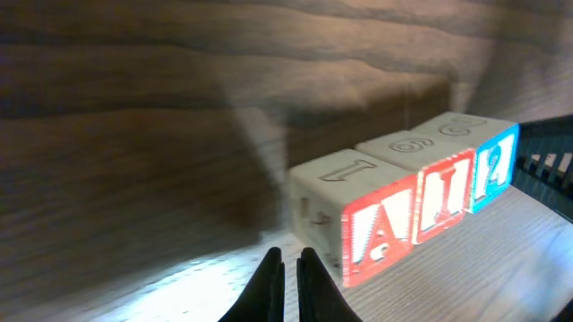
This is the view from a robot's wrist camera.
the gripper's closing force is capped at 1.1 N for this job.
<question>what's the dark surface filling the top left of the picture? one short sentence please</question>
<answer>it looks like a dark wooden surface with visible grain.</answer>
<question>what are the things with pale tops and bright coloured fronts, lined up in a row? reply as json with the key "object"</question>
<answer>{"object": "blocks"}</answer>
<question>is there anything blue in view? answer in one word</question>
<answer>yes</answer>
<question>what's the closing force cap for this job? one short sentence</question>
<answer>the closing force is capped at 1.1 N.</answer>
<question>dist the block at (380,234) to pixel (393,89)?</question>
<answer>It comes to 2.3 inches.</answer>
